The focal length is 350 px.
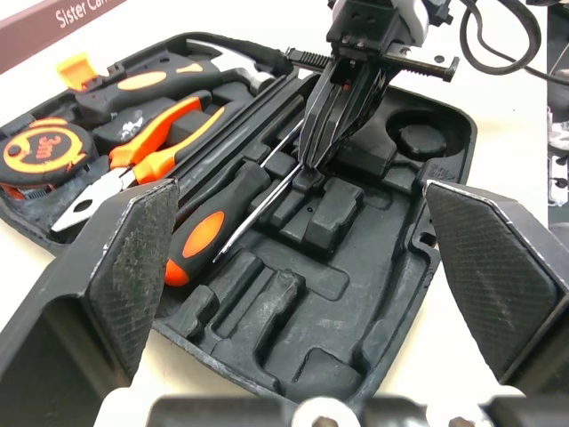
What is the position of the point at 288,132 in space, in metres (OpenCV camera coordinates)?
(0.003, -0.062, 0.269)

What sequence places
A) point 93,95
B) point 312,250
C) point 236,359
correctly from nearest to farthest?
point 236,359 < point 312,250 < point 93,95

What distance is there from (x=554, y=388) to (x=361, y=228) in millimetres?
167

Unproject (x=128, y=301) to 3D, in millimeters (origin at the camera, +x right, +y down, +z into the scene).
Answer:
(-31, 17, 68)

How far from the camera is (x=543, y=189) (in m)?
0.28

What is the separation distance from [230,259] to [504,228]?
0.512 ft

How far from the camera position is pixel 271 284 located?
186 millimetres

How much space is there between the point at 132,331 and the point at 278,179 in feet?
0.57

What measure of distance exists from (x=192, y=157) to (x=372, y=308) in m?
0.15

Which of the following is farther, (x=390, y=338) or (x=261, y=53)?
(x=261, y=53)

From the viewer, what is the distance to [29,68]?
37.2 centimetres

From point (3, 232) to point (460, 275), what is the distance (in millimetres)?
293

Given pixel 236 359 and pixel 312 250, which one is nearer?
pixel 236 359

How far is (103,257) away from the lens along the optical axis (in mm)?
61

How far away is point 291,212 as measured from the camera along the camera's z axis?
0.22 metres

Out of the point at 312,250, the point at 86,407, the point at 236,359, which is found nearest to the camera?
the point at 86,407

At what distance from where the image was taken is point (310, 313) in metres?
0.19

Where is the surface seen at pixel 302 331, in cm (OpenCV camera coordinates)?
(0.9, 6.1, 18.1)

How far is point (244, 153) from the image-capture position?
0.803 feet

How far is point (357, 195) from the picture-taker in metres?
0.22

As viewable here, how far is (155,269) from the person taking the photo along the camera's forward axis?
0.267 feet

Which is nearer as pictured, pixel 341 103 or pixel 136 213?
pixel 136 213
